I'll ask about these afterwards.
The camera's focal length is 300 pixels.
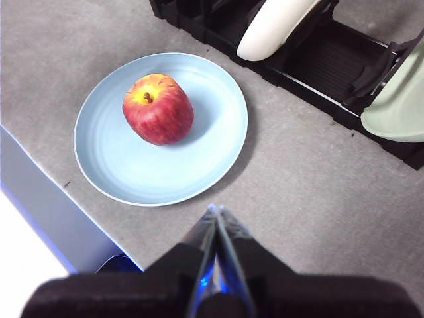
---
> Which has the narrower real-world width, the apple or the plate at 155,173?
the apple
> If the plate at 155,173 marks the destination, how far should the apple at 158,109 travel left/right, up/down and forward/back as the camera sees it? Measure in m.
0.011 m to the left; 0.066 m down; 0.042 m forward
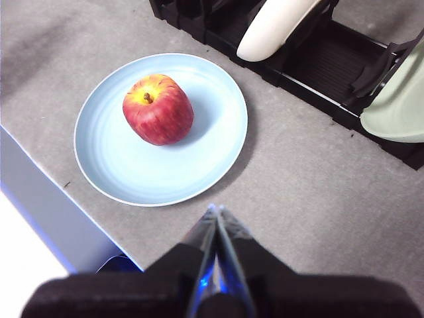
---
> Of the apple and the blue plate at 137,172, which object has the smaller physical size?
the apple
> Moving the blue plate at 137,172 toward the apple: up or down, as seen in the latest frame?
up
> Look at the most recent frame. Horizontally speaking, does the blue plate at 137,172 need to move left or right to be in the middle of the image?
right
